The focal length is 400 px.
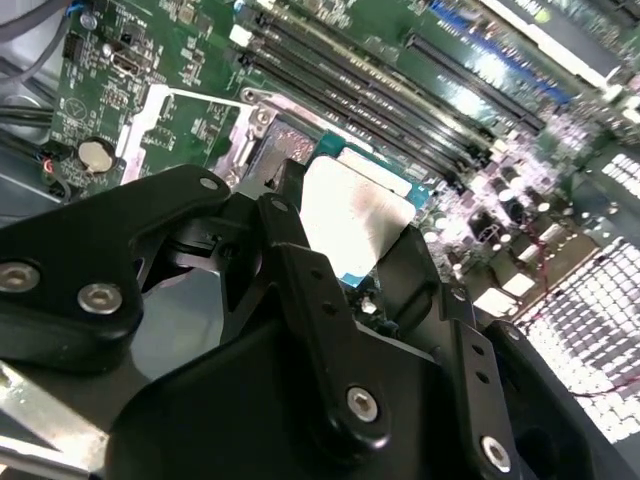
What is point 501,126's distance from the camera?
224mm

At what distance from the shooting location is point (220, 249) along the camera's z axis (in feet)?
0.358

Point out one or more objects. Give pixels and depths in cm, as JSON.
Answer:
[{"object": "cpu", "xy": [352, 209], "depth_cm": 15.0}]

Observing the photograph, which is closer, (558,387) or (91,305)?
(91,305)

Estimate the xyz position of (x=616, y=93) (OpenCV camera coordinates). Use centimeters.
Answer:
(12.0, -5.8, 15.8)

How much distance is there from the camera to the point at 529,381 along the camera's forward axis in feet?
0.331

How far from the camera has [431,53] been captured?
20.2 centimetres

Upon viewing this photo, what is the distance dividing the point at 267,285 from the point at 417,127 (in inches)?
6.53

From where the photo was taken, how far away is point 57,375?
0.060 m

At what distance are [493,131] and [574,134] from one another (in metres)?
0.047

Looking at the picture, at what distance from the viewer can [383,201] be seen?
5.84 inches

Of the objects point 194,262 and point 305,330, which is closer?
point 305,330

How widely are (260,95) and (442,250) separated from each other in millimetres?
156

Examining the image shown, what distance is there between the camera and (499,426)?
7.5cm

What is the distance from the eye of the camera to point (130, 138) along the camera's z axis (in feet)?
0.595

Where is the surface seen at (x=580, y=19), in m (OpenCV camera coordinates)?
(0.130, -0.108, 0.195)

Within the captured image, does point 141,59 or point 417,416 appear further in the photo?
point 141,59

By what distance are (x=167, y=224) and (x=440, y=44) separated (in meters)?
0.176
